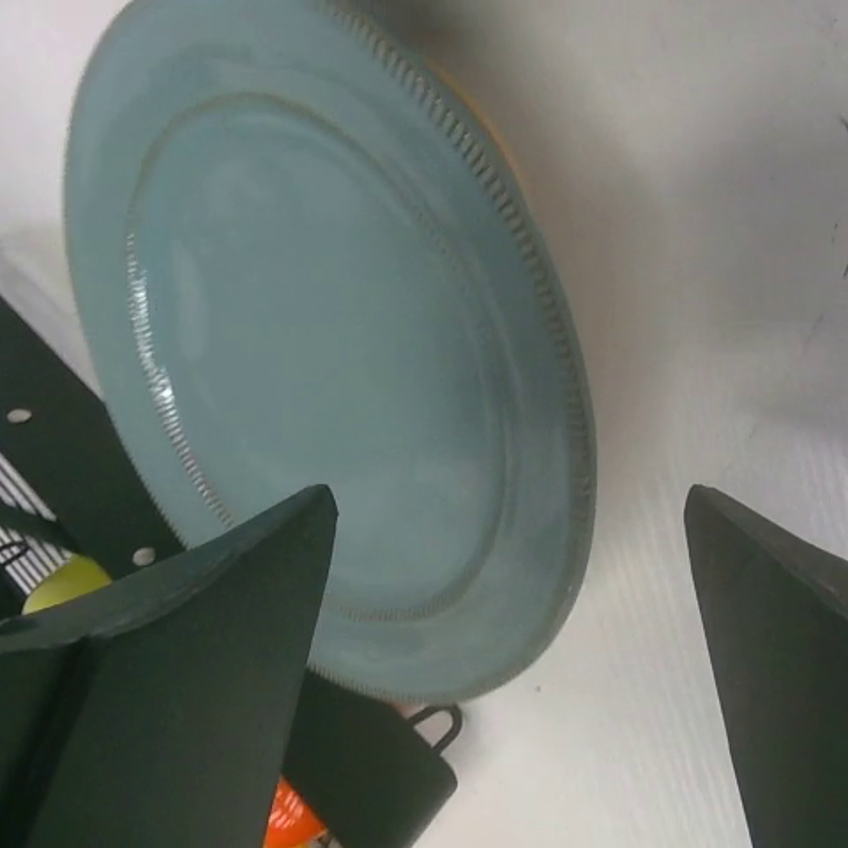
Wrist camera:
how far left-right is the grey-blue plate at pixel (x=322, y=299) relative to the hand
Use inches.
2.2 in to the left

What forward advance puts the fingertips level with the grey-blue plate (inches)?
3.4 in

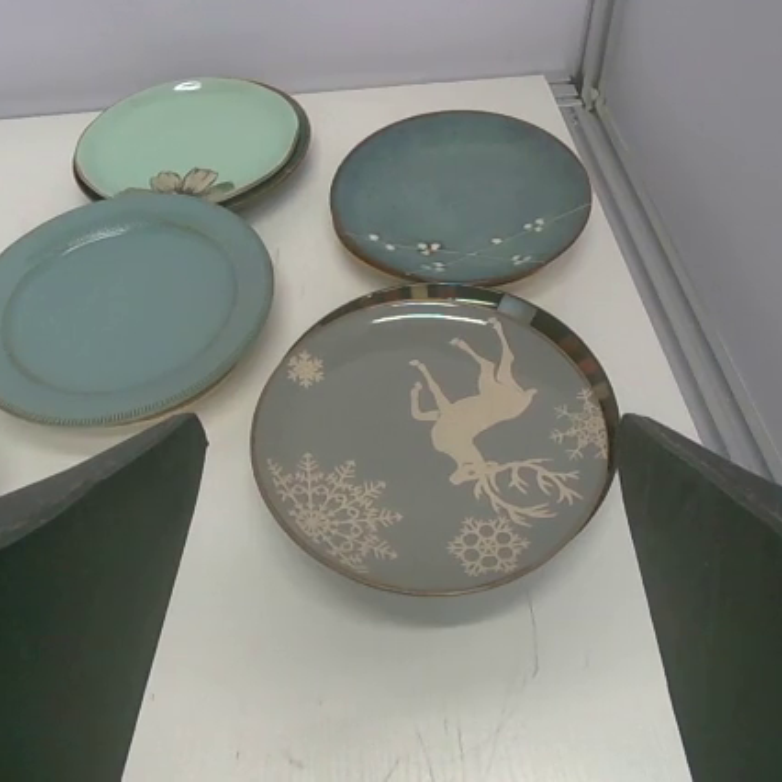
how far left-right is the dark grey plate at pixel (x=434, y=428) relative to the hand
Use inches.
0.7 in to the right

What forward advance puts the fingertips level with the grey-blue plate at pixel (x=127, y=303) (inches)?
11.1 in

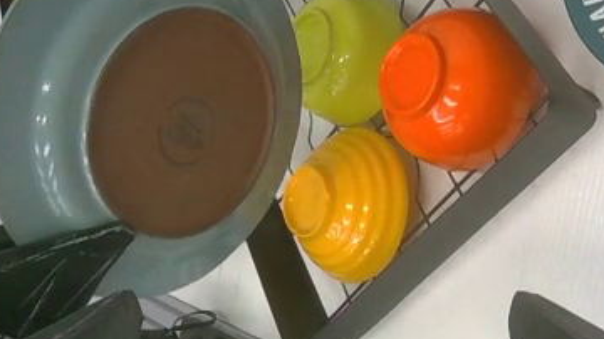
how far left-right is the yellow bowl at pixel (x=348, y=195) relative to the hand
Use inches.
0.7 in to the right

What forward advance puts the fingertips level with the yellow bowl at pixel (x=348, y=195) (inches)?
9.6 in

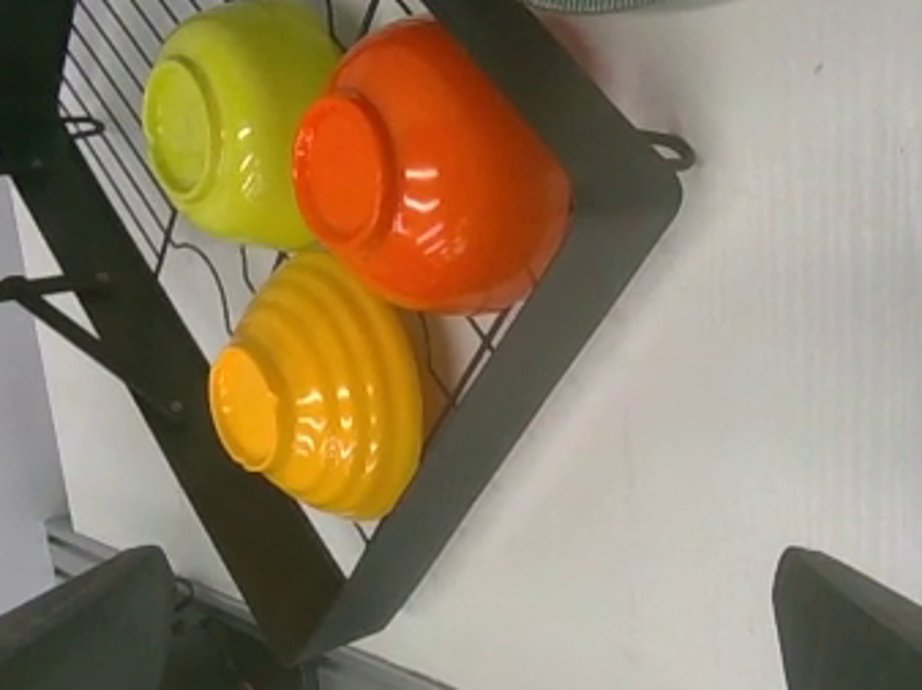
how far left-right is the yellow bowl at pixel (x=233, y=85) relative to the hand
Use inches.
3.8 in to the left

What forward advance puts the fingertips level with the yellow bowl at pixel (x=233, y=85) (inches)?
11.8 in

